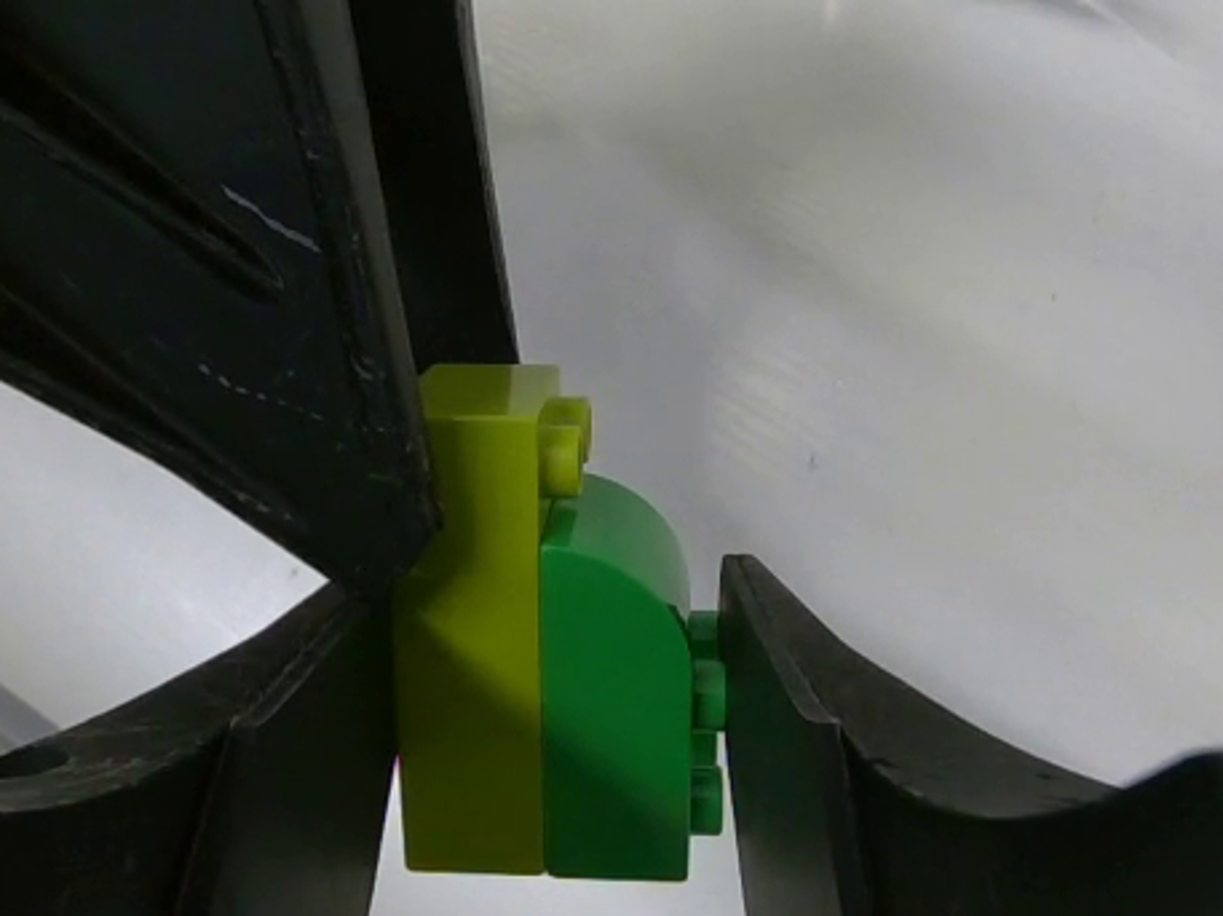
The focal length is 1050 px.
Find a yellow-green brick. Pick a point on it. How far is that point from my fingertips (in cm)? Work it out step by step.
Where the fingertips would meet: at (562, 575), depth ≈ 14.9 cm
Yellow-green brick: at (507, 435), depth ≈ 12.5 cm
Ahead = object depth - fingertip depth = 12.5 - 14.9 = -2.4 cm
Right of the fingertips ≈ -0.6 cm
Down from the fingertips ≈ -2.0 cm
Straight-line distance = √(ahead² + right² + down²) = √((-2.4)² + (-0.6)² + (-2.0)²) = 3.2 cm
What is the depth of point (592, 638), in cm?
13.0
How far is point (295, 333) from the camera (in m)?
0.112
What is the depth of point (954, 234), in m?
0.297
